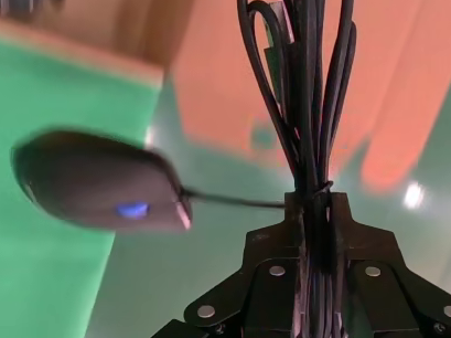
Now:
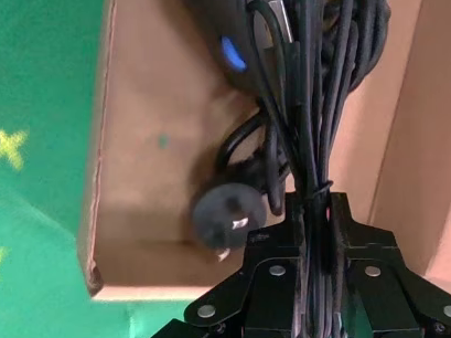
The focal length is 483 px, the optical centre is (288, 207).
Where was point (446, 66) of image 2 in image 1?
out of view
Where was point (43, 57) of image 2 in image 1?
out of view
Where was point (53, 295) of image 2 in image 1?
out of view
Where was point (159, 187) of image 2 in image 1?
out of view
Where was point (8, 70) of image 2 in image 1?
out of view
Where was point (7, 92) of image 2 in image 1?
out of view
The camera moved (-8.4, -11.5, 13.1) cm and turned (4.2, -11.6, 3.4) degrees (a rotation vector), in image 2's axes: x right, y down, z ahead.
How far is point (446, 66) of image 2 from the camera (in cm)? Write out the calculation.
Same point in image 1: out of view, so can't triangulate
Depth by eye: about 24.3 cm
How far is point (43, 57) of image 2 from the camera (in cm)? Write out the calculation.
Same point in image 1: out of view, so can't triangulate
Depth by eye: about 20.1 cm
